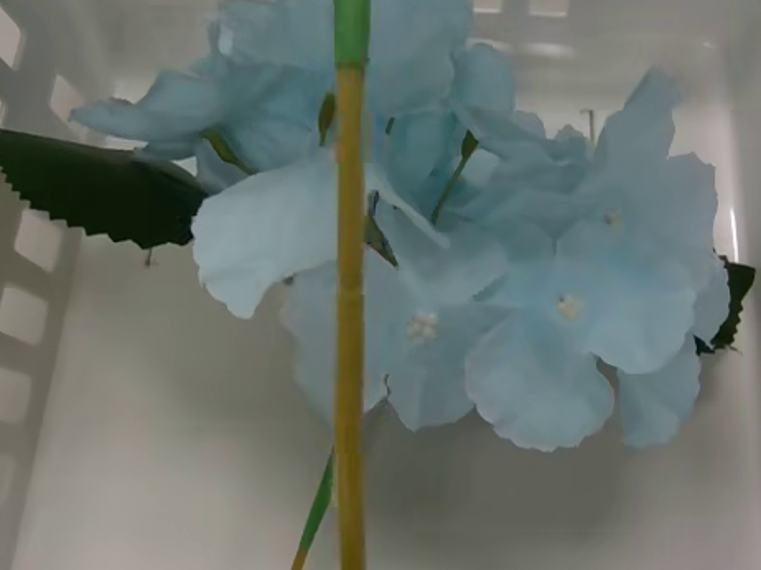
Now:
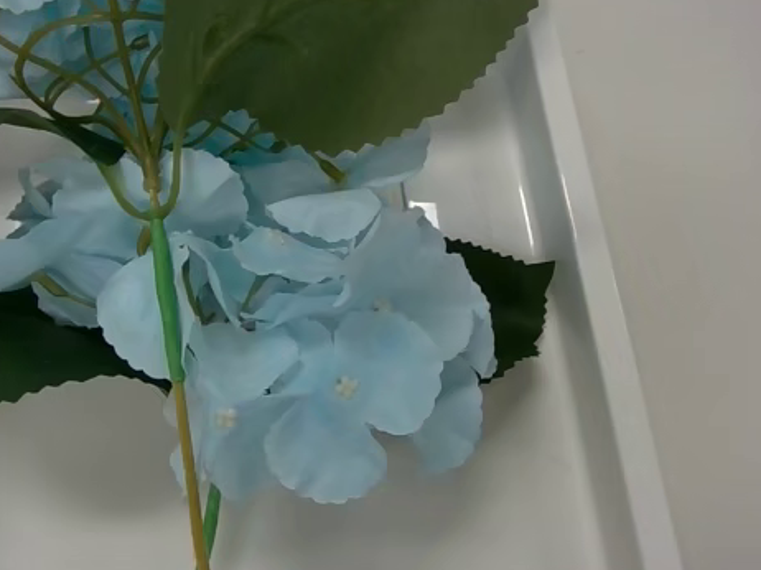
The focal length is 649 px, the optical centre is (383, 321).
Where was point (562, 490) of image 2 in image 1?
[741, 516]
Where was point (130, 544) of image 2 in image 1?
[236, 482]
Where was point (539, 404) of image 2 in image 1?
[722, 414]
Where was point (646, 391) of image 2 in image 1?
out of view
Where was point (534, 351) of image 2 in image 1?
[728, 351]
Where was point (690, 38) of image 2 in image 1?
out of view
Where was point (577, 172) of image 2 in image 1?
out of view
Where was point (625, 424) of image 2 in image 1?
out of view
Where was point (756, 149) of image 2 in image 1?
out of view
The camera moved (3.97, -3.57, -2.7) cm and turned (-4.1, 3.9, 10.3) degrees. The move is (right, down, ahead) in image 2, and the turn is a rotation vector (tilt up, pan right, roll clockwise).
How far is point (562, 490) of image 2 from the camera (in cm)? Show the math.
Match in image 1: (741, 516)
Lens distortion: small
Corrected for the turn = (741, 516) rotated by (4.1, -3.9, -10.3) degrees = (704, 401)
Parallax in x = 704 − 562 = 142 px
Pixels from centre = 704 − 383 = 321 px
Depth = (focal length × move right − pixels from centre × move ahead) ÷ parallax = (649 × 3.97 − 321 × (-2.7)) ÷ 142 = (2576.53 − (-866.7)) ÷ 142 = 3443.23 ÷ 142 = 24.2 cm
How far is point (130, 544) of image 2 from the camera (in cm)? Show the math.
Match in image 1: (236, 482)
Lens distortion: small
Corrected for the turn = (236, 482) rotated by (4.1, -3.9, -10.3) degrees = (219, 463)
Parallax in x = 219 − 130 = 89 px
Pixels from centre = 219 − 383 = -164 px
Depth = (focal length × move right − pixels from centre × move ahead) ÷ parallax = (649 × 3.97 − (-164) × (-2.7)) ÷ 89 = (2576.53 − 442.8) ÷ 89 = 2133.73 ÷ 89 = 24.0 cm
